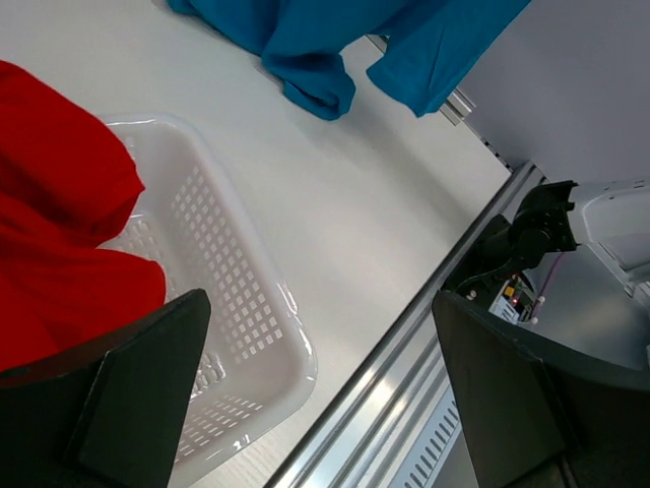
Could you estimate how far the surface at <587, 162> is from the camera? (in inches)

around 28.5 inches

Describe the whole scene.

A white plastic basket with slotted sides sits on a pale tabletop, with red fabric lying over its left side. Teal fabric is at the top of the view, and dark gripper fingers come in from the bottom corners. Beyond the table's metal edge, part of a white and black mechanical device with exposed electronics is visible.

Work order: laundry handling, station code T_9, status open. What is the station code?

The station code is T_9.

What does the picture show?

It shows a gripper's view of a table with a white basket, red fabric and teal fabric.

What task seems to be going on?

A robot seems to be handling pieces of cloth around a basket, perhaps sorting laundry.

